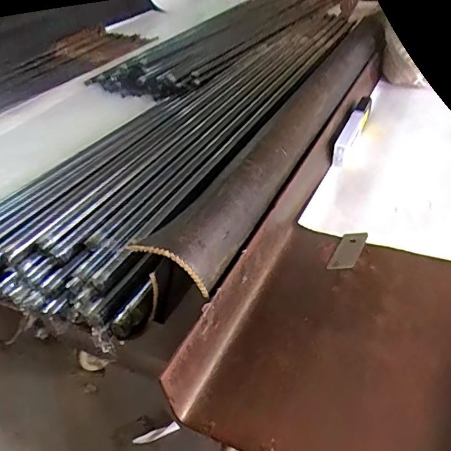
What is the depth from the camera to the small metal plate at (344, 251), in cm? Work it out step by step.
Edges: (326, 268), (367, 233)
True size parallel to the image plane ≈ 4.2 cm
Size in pixels = √((367 - 326)² + (268 - 233)²) = 54 px
Focal length ≈ 440 px
Depth = focal length × true size / size in pixels = 440 × 4.2 / 54 = 34.2 cm
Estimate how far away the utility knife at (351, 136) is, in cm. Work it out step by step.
Edges: (370, 97), (332, 165)
True size parallel to the image plane ≈ 8.2 cm
Size in pixels = √((370 - 332)² + (165 - 97)²) = 78 px
Depth = focal length × true size / size in pixels = 440 × 8.2 / 78 = 46.3 cm
